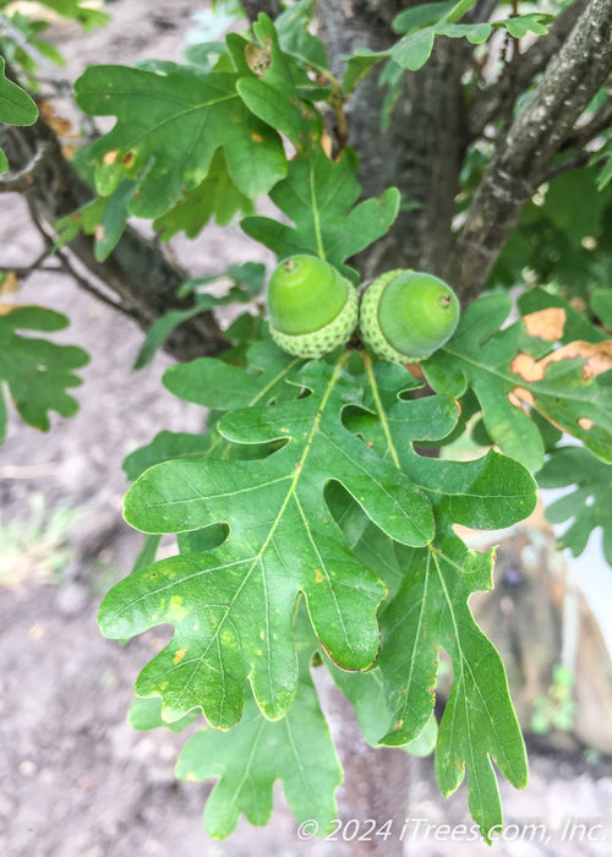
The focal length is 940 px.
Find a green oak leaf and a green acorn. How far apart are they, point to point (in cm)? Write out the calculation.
Green oak leaf: pixel (438, 593), depth ≈ 19.2 cm
Green acorn: pixel (311, 306), depth ≈ 21.1 cm
Gap in the image plane ≈ 6.6 cm
Depth gap = 21.1 - 19.2 = 1.9 cm
Straight-line distance = √(gap in the image plane² + depth gap²) = √(6.6² + 1.9²) = 6.9 cm
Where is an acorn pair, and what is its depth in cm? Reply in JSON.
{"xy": [337, 310], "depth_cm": 21.7}
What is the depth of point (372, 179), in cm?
28.2
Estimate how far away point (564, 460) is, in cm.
26.8
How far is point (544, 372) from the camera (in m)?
0.224
